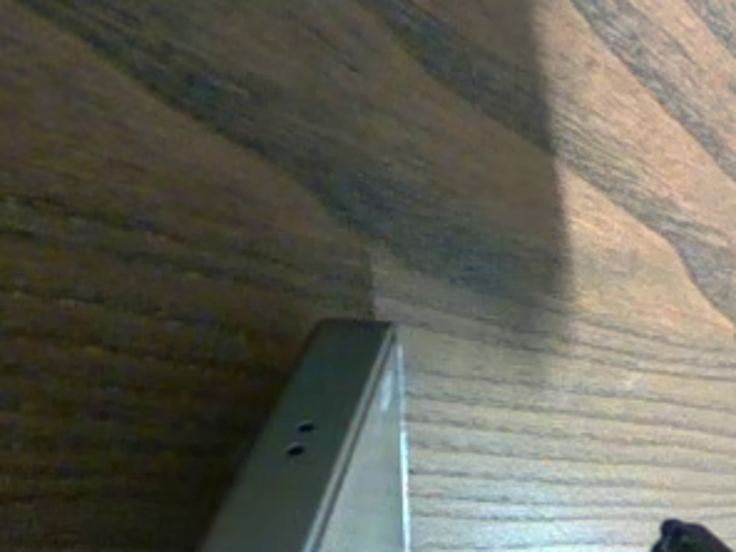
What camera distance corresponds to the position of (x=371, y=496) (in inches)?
3.30

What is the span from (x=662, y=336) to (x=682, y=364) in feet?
0.034

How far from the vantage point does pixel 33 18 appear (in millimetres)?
67

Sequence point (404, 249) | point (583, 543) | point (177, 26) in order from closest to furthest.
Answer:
point (177, 26), point (404, 249), point (583, 543)

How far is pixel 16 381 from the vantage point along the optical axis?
76mm

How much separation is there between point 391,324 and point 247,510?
0.099ft

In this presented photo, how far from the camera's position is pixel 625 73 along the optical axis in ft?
0.342

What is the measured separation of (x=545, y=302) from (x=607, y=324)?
0.052 feet

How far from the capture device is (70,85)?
0.070 meters

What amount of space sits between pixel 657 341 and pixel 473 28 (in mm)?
67

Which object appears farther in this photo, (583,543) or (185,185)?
(583,543)

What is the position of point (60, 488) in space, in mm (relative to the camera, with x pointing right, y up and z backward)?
(-29, -20, -81)

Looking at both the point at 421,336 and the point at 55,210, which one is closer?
the point at 55,210

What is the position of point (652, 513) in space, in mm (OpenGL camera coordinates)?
(54, -45, -148)

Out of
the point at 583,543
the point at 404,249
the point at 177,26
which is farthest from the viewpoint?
the point at 583,543

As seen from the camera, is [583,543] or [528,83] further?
[583,543]

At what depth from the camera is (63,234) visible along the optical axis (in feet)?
0.241

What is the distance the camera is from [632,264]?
0.390ft

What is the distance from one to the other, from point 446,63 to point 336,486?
0.153 ft

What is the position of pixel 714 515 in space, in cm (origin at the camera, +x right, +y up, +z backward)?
(7.4, -5.2, -16.4)

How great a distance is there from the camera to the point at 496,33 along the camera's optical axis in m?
0.091

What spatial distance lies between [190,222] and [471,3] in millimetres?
38

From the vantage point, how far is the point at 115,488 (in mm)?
85
